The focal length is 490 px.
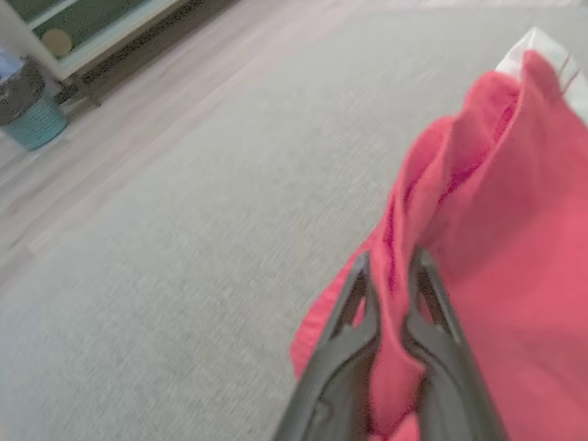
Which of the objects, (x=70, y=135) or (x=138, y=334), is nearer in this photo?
(x=138, y=334)

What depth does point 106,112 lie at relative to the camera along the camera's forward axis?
1.89 m

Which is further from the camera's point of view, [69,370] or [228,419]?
[69,370]

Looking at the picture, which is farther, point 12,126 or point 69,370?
point 12,126

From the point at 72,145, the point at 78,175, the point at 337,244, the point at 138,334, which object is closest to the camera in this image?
the point at 337,244

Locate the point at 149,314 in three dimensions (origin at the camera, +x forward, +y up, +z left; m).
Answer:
(0.314, -0.057, 0.085)

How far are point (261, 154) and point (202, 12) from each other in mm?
2135

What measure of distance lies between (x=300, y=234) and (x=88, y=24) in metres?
2.06

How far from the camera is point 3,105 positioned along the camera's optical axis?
1.82 metres

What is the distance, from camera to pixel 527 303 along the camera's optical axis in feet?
0.47

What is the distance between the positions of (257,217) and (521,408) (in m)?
0.22

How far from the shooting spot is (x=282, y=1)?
6.314 ft

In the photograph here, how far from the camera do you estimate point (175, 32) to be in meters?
2.27

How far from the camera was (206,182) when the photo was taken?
393 mm

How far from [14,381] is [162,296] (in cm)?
12.5

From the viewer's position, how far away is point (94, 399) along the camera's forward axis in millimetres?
294

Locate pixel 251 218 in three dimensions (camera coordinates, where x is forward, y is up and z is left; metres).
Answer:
(0.322, 0.001, 0.026)

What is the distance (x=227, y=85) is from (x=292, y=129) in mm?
1252

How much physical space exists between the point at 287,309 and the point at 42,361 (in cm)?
19.2

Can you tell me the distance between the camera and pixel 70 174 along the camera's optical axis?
162.4cm

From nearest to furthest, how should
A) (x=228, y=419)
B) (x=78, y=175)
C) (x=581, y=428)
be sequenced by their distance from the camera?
(x=581, y=428), (x=228, y=419), (x=78, y=175)

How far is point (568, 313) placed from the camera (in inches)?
5.52

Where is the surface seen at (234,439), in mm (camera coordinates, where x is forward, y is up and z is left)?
(220, -96, 26)
